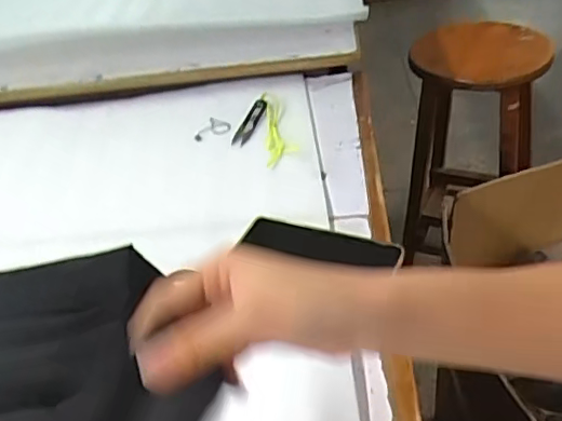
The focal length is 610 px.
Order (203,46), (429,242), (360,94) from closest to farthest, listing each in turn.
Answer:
1. (360,94)
2. (203,46)
3. (429,242)

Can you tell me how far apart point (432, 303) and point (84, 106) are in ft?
2.352

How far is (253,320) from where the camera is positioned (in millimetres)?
303

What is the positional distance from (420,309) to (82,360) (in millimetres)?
267

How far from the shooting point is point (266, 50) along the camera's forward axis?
0.968 m

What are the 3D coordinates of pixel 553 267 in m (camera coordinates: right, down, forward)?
(0.162, 0.034, 0.367)

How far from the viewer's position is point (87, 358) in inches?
18.12

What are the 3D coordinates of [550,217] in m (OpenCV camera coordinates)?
(0.450, 0.012, 1.033)

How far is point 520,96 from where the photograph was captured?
1225 mm

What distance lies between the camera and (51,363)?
0.463m

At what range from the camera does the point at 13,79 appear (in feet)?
3.325

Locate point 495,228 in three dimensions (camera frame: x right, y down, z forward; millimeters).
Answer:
(355, 30, 1021)

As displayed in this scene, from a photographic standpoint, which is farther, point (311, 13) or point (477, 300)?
point (311, 13)

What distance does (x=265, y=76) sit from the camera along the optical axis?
0.914m

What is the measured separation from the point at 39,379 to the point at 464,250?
768 millimetres

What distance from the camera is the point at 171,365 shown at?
298mm

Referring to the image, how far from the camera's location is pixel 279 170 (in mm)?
767

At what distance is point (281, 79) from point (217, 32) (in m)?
0.136

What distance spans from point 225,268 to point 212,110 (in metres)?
0.594

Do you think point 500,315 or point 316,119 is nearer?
point 500,315

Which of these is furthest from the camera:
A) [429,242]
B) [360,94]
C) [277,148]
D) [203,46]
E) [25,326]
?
[429,242]

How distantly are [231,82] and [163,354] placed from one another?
659 mm

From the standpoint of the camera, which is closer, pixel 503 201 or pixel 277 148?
pixel 277 148
